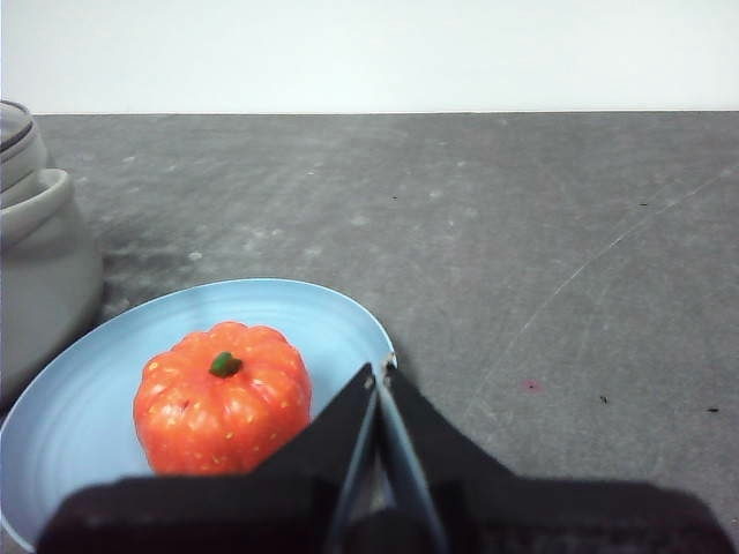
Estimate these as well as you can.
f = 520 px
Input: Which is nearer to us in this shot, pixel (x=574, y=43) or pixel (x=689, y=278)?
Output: Pixel (x=689, y=278).
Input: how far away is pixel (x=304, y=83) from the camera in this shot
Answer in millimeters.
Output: About 769 mm.
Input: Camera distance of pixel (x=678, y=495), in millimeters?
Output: About 56 mm.
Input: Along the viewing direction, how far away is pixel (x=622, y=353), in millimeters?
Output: About 305 mm.
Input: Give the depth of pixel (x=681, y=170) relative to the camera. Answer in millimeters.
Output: About 510 mm.
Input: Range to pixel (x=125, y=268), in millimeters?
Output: About 431 mm.
